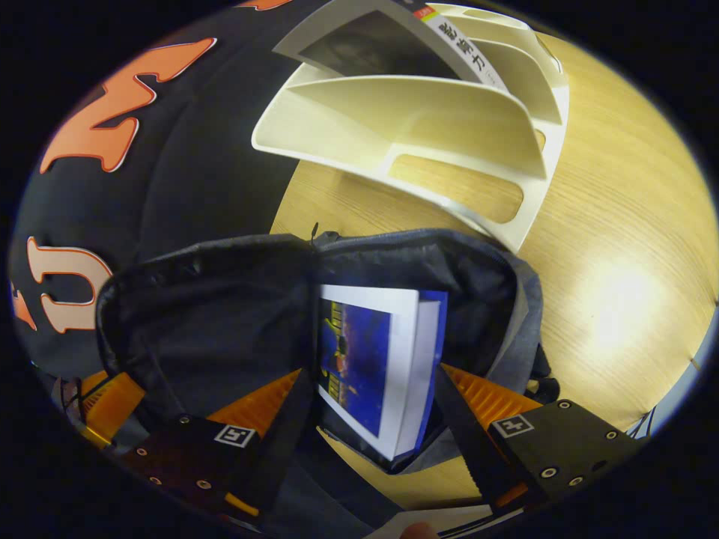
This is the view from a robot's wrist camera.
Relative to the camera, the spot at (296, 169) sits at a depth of five hundred eleven millimetres.
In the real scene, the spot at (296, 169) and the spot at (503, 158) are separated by four hundred sixty-seven millimetres, point to point.
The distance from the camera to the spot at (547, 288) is one hundred sixty millimetres.
